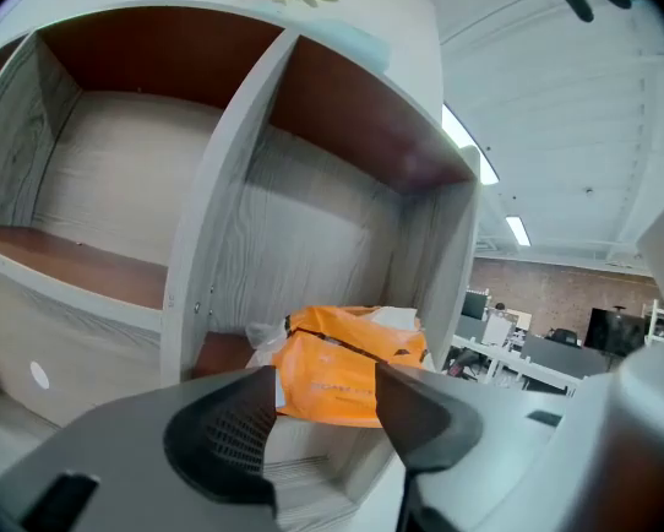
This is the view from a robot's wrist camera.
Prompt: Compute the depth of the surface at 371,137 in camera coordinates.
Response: 7.5 inches

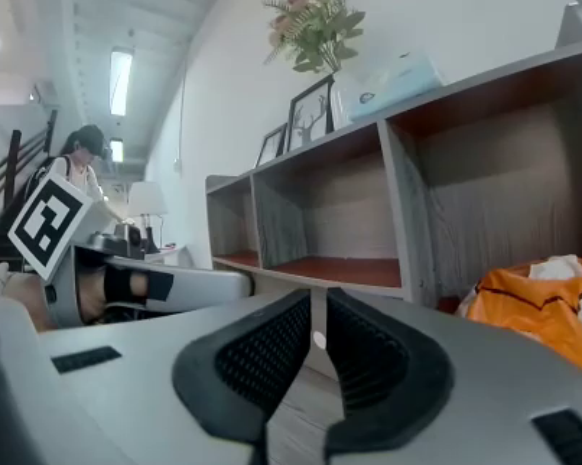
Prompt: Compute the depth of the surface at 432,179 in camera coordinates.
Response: 11.8 inches

